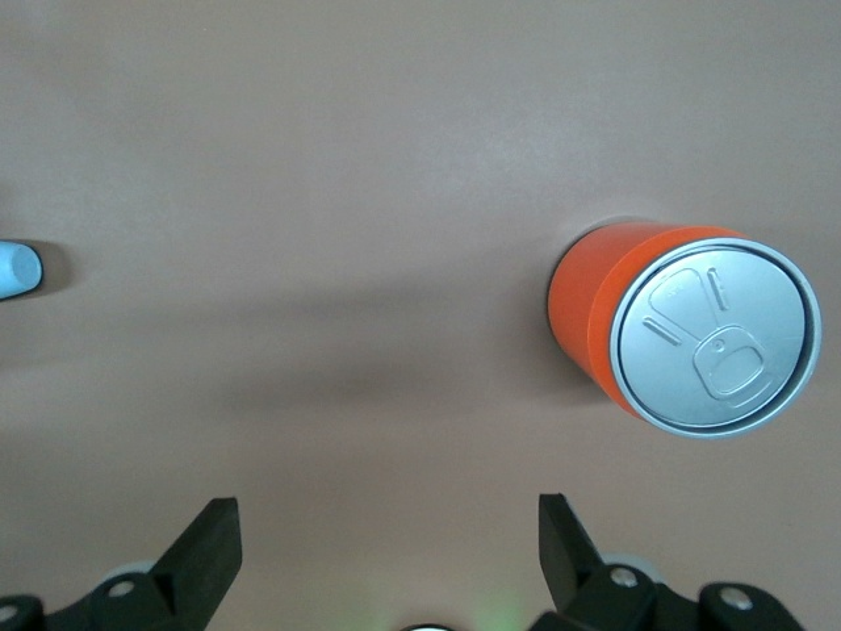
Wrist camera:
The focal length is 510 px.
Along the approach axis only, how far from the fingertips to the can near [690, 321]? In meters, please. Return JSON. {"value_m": 0.244}
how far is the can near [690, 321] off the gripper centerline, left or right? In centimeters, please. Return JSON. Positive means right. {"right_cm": 22.7}
